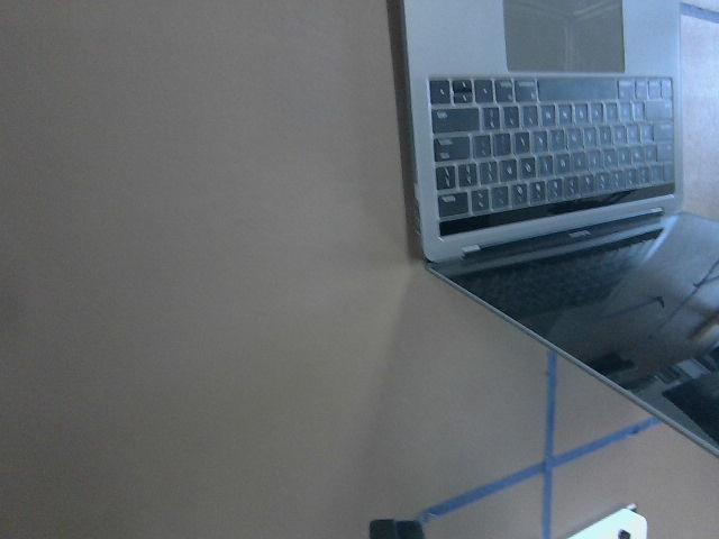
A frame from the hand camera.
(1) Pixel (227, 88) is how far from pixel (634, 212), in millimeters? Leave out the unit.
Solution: 355
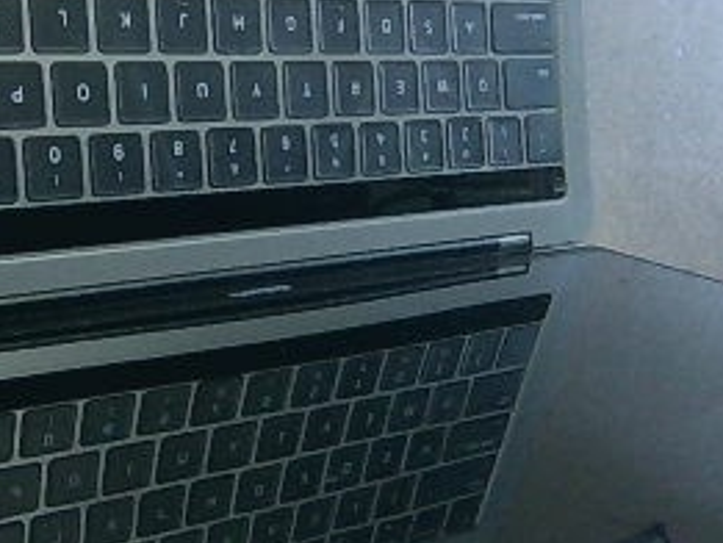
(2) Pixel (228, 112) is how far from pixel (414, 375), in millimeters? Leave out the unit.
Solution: 94
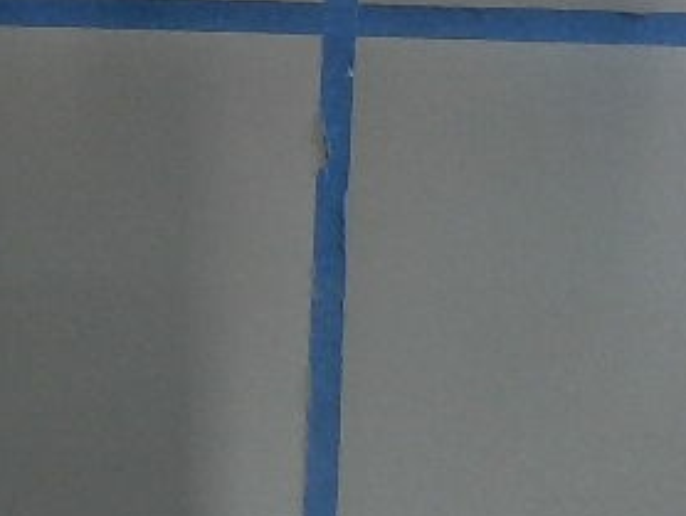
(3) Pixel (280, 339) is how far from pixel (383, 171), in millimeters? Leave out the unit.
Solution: 60
